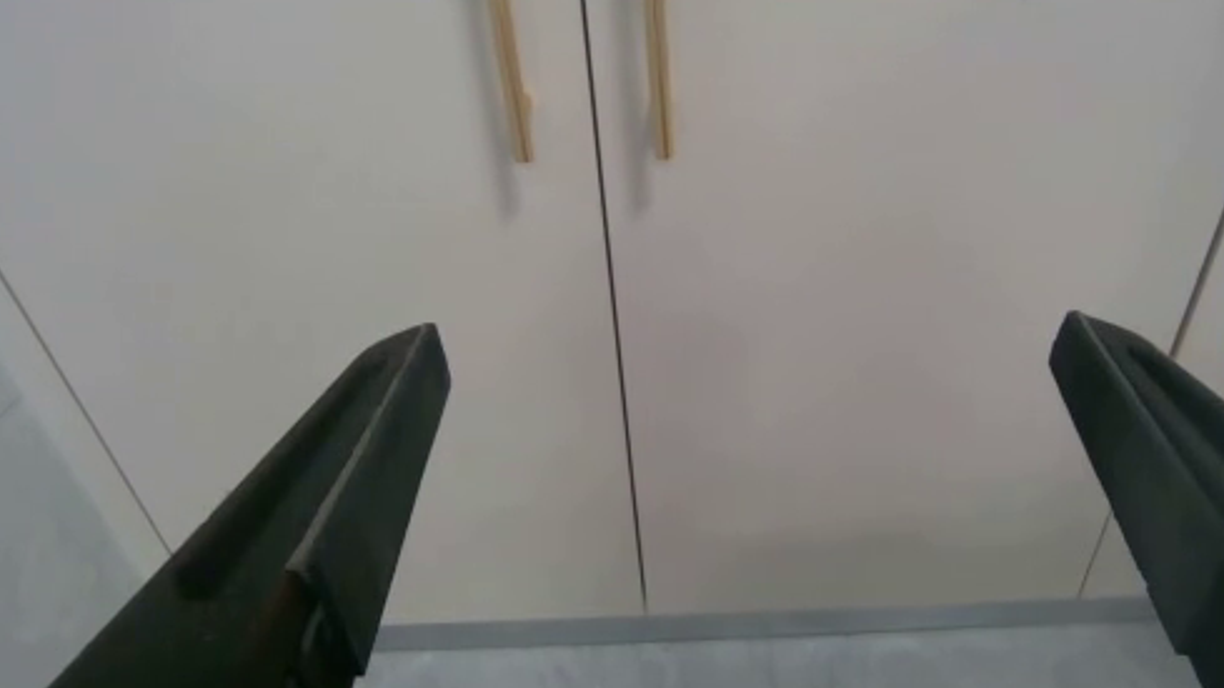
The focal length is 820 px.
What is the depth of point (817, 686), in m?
0.812
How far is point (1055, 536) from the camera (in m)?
0.710
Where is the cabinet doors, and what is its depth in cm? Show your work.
Position in the image: (899, 296)
Endpoints: (617, 267), (1197, 267)
Size in the image = 1197 - 617 = 580 px
Real size ≈ 39.7 cm
Depth = focal length × real size / size in the image = 820 × 39.7 / 580 = 56.1 cm
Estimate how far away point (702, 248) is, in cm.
53.8
